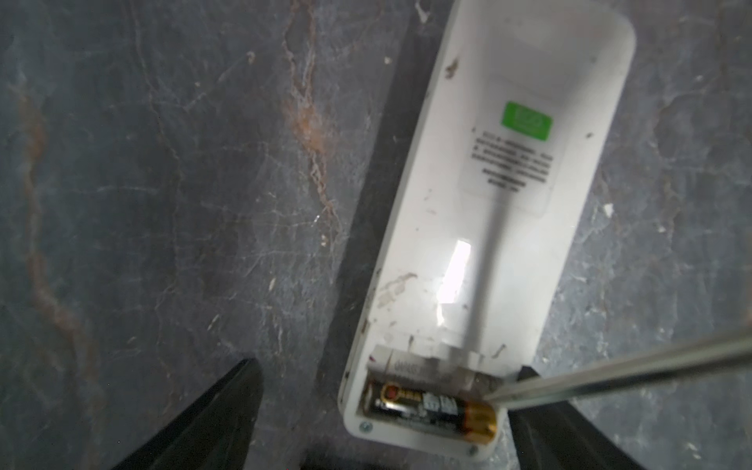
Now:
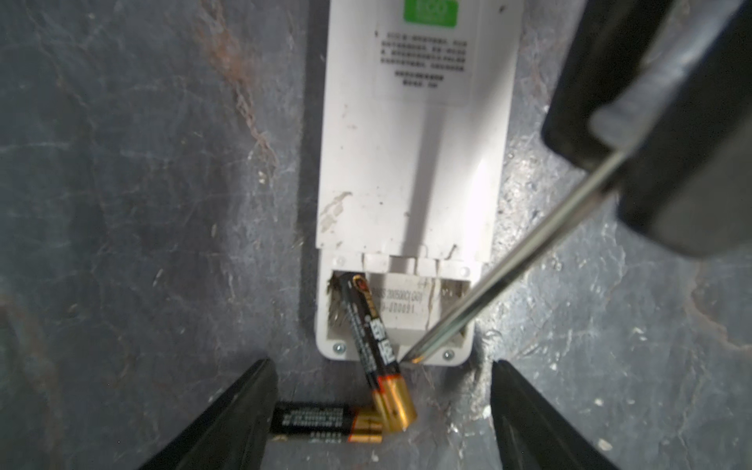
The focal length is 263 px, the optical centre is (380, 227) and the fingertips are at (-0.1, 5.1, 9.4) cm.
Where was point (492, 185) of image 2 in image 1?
[549, 295]
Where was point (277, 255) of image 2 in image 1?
[328, 316]
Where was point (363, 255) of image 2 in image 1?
[412, 338]
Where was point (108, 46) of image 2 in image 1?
[207, 110]
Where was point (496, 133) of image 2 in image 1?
[561, 247]
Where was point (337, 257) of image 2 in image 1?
[385, 333]
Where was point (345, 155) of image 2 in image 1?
[418, 237]
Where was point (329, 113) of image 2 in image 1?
[410, 194]
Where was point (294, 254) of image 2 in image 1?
[344, 318]
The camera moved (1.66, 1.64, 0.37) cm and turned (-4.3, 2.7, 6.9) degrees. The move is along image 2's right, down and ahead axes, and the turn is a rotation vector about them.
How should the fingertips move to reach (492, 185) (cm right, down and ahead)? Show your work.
Match in image 1: (549, 295)
Lens distortion: small, but non-square pixels can throw off triangulation
Depth by eye ≈ 8.2 cm
Right of the camera = (x - centre x) × depth / focal length = (492 - 380) × 8.2 / 263 = 3.5 cm
Down from the camera = (y - centre y) × depth / focal length = (185 - 227) × 8.2 / 263 = -1.3 cm
From the fingertips = (right, down, depth) - fingertips = (3.5, -1.3, 8.2) - (-0.1, 5.1, 9.4) = (3.6, -6.4, -1.2) cm
Would closing now pinch that exact spot? no
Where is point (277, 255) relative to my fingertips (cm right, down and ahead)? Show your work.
Match in image 1: (328, 316)
Lens distortion: small
Corrected for the turn = (328, 316) rotated by (4.3, -2.7, -6.9) degrees = (326, 301)
Disparity in x = 326 - 277 = 49 px
Pixels from centre = 326 - 380 = -54 px
Depth = (focal length × move right - pixels from centre × move ahead) / disparity = (263 × 1.66 - (-54) × 0.37) / 49 = (436.58 - (-19.98)) / 49 = 456.56 / 49 = 9.3 cm
Right of the camera = (x - centre x) × depth / focal length = (277 - 380) × 9.3 / 263 = -3.6 cm
Down from the camera = (y - centre y) × depth / focal length = (255 - 227) × 9.3 / 263 = 1.0 cm
From the fingertips = (right, down, depth) - fingertips = (-3.6, 1.0, 9.3) - (-0.1, 5.1, 9.4) = (-3.5, -4.1, -0.1) cm
Would closing now pinch that exact spot? no
